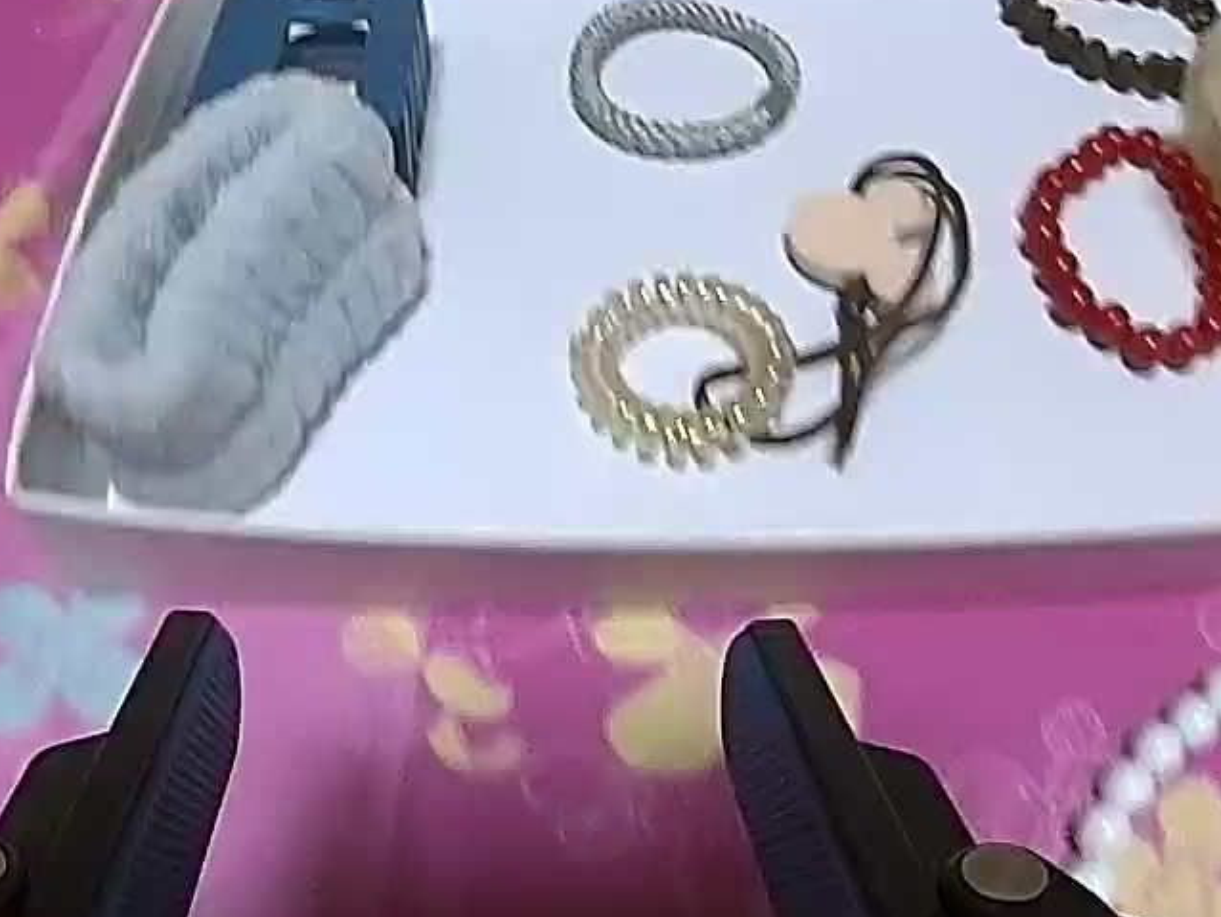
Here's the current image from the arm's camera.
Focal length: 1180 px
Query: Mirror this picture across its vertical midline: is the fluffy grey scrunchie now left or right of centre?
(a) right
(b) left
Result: (a)
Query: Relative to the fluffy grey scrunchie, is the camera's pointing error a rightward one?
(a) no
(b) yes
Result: (b)
